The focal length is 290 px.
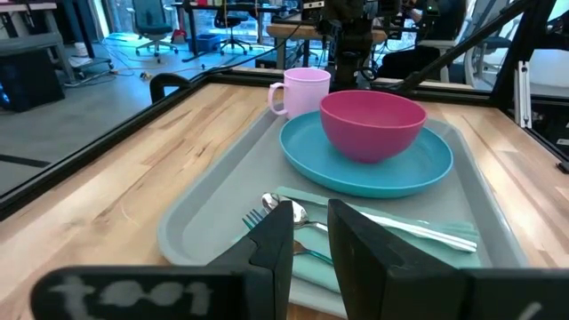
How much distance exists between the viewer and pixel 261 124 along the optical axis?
1.722 feet

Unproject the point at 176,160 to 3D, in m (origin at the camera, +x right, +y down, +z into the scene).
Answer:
(-0.171, -0.004, 0.447)

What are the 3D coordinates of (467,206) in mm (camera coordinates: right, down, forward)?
(228, 55, 360)

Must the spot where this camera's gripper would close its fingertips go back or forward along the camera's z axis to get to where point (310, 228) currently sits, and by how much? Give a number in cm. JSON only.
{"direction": "forward", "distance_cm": 21.4}

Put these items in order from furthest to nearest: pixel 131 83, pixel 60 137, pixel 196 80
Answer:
1. pixel 131 83
2. pixel 60 137
3. pixel 196 80

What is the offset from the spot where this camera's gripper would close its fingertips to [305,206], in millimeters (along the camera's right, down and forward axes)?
(13, 34, 243)

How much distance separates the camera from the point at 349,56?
0.67 meters

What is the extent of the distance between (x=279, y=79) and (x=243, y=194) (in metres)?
0.48

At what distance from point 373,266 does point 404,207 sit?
0.32m

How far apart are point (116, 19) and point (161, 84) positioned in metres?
5.31

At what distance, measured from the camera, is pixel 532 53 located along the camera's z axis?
1.947ft

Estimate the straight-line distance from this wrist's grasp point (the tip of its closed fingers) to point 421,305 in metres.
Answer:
0.06

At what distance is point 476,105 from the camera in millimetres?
676

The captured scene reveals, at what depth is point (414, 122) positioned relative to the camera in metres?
0.41

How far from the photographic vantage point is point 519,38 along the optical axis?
1.914ft

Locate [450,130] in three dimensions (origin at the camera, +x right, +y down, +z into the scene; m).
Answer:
(0.290, -0.058, 0.506)

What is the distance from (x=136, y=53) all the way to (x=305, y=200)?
550.9 cm

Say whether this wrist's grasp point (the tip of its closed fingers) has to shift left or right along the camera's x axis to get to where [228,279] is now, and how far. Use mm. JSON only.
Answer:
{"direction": "left", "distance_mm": 17}

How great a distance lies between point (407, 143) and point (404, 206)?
83mm

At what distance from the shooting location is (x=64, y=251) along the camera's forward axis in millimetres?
294

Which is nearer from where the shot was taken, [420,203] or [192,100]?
[420,203]

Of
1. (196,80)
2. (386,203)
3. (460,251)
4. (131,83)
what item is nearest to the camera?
(460,251)

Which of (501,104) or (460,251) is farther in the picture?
(501,104)

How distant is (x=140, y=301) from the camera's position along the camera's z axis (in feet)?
0.12

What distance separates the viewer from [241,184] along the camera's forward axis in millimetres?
393

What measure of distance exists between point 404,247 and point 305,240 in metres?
0.25
